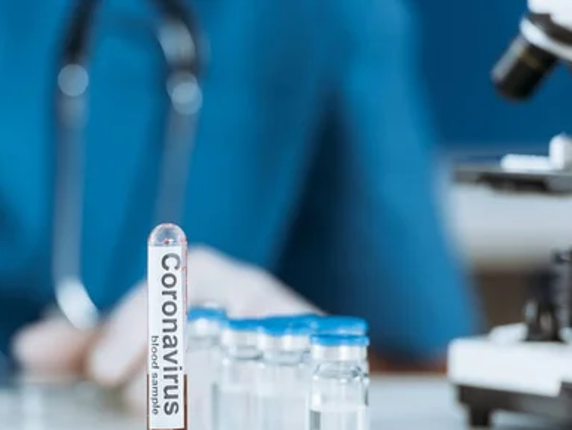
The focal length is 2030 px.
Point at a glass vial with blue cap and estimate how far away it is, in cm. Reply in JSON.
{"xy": [283, 399], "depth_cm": 71.3}
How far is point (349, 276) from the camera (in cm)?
118.4
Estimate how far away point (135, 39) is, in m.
1.108
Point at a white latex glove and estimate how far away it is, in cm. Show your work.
Location: (130, 325)
Endpoints: (26, 369), (275, 280)
Apparent size = √((275 − 26)² + (369 − 280)²) = 264 px
True size ≈ 11.9 cm
Distance from the camera = focal length × true size / apparent size = 2030 × 11.9 / 264 = 91.5 cm
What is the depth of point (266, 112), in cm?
115.9
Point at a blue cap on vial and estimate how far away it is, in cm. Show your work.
Location: (338, 325)
Endpoints: (309, 323), (366, 326)
Apparent size = √((366 − 309)² + (326 − 323)²) = 57 px
True size ≈ 1.9 cm
Distance from the camera = focal length × true size / apparent size = 2030 × 1.9 / 57 = 67.7 cm
